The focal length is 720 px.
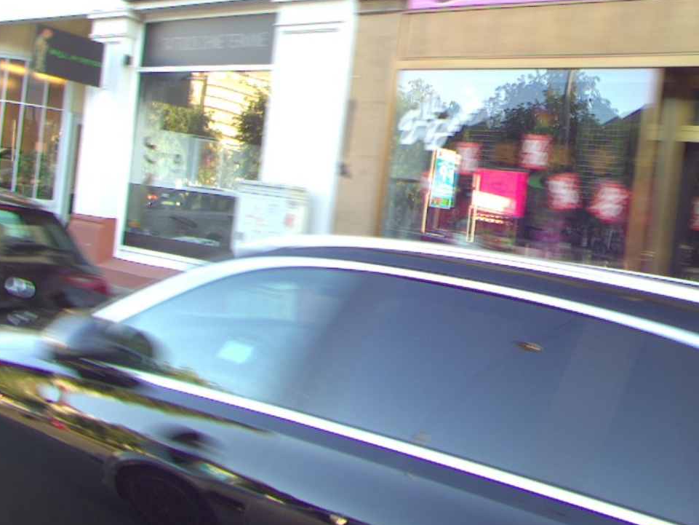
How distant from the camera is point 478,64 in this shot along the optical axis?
6.55 m

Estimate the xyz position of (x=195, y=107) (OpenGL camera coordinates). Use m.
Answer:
(-2.69, 2.65, -13.11)

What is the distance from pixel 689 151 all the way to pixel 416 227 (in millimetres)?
2923

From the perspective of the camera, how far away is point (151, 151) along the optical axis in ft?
35.4

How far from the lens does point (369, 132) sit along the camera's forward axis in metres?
7.39

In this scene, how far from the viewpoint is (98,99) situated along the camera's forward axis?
10.5 m

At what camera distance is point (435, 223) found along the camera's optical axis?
26.4 feet

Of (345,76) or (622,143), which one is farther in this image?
(622,143)

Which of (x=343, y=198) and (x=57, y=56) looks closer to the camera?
(x=343, y=198)

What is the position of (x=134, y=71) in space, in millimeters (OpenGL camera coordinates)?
(-2950, 2555, -10379)

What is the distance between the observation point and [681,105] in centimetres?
599

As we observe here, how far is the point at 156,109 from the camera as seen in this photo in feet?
35.1

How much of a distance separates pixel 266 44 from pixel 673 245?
532 cm

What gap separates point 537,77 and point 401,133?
150 centimetres

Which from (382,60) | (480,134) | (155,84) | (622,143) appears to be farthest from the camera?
(622,143)

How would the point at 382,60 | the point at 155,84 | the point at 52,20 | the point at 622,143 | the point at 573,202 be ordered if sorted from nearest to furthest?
1. the point at 573,202
2. the point at 382,60
3. the point at 155,84
4. the point at 52,20
5. the point at 622,143

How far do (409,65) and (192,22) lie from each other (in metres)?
3.93

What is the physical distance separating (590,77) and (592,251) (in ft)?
5.18

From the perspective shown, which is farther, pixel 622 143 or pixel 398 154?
pixel 622 143

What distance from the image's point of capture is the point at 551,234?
6196 millimetres

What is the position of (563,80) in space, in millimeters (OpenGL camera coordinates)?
(2065, 1692, -6674)

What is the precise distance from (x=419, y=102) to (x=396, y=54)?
65cm

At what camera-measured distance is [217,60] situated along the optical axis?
30.6 ft
